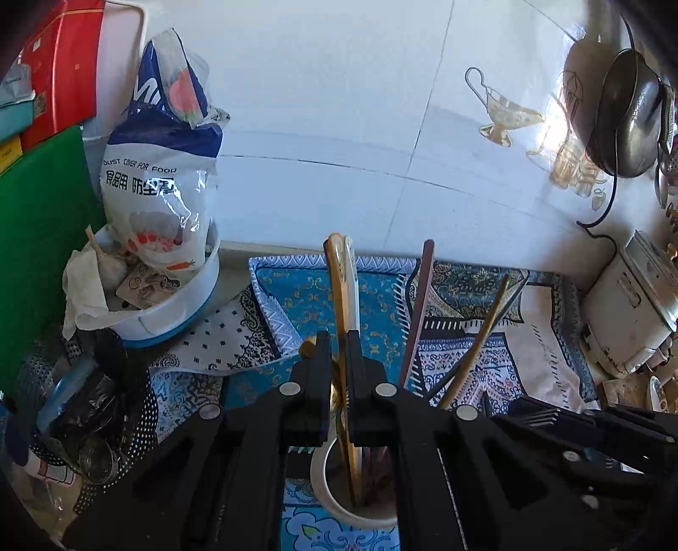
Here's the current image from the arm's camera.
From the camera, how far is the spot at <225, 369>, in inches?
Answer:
It's roughly 9.6 in from the lens.
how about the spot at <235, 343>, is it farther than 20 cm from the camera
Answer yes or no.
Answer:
Yes
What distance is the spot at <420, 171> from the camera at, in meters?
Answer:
Maybe 0.285 m.
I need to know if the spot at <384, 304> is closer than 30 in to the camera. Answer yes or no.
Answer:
Yes
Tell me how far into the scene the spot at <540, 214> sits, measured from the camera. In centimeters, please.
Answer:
About 31.5 cm from the camera.
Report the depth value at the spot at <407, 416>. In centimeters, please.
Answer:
About 6.6 cm from the camera.
